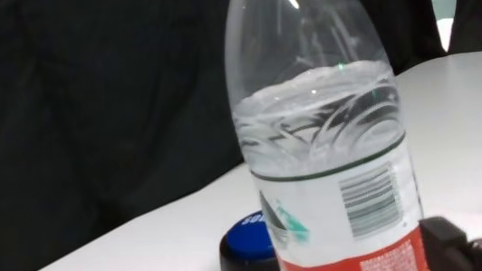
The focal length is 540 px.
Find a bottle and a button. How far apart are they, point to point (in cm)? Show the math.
Bottle: at (329, 172), depth ≈ 19.8 cm
Button: at (250, 250), depth ≈ 36.3 cm
Offset across the image ≈ 5.6 cm
Depth offset = 36.3 − 19.8 = 16.5 cm
Total distance = √(offset across the image² + depth offset²) = √(5.6² + 16.5²) = 17.4 cm
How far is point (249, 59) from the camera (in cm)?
20.1
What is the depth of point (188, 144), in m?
0.597
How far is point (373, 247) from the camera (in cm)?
20.7
